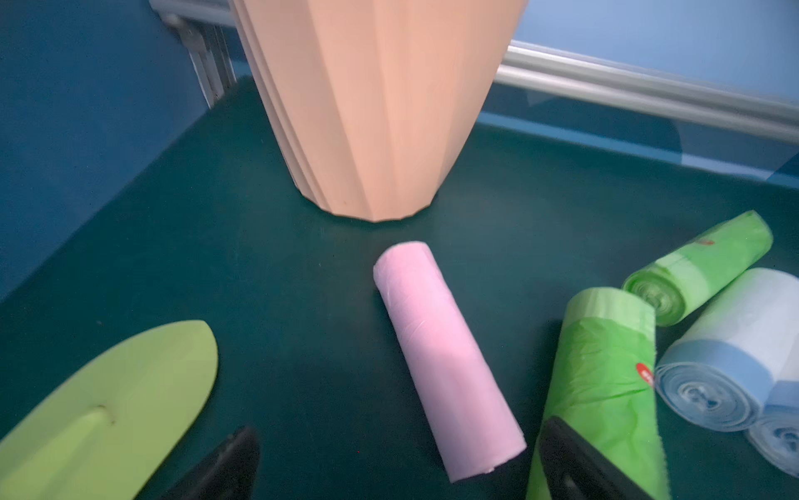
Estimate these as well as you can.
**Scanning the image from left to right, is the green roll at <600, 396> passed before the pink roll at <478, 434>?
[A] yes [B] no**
B

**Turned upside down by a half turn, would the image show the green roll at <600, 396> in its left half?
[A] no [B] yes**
B

